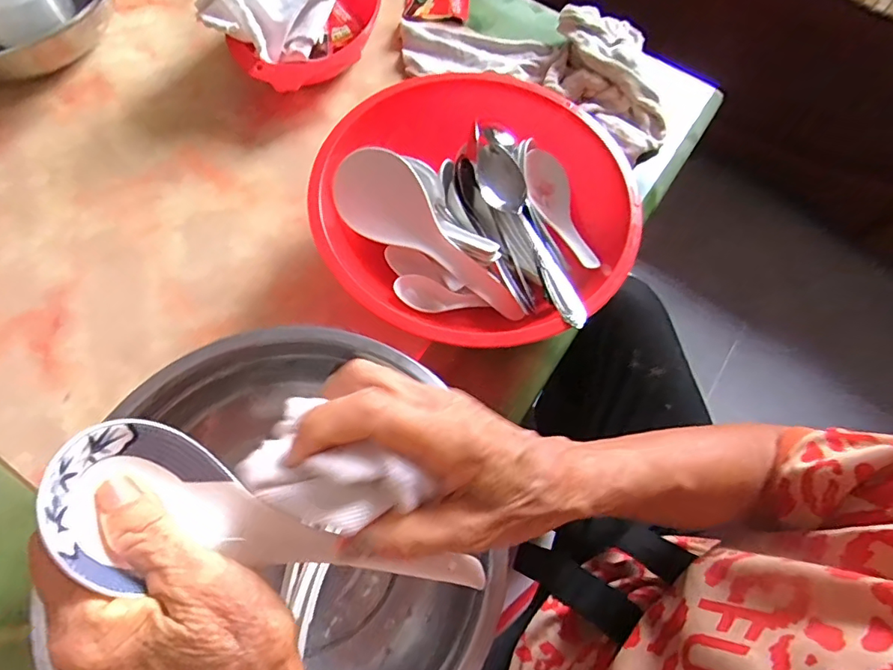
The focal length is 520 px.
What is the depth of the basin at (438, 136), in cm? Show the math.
Edge pixels: (306, 205), (641, 205)
Physical size ≈ 27.6 cm
Apparent size = 641 − 306 = 335 px
Distance from the camera = focal length × physical size ÷ apparent size = 520 × 27.6 ÷ 335 = 42.8 cm
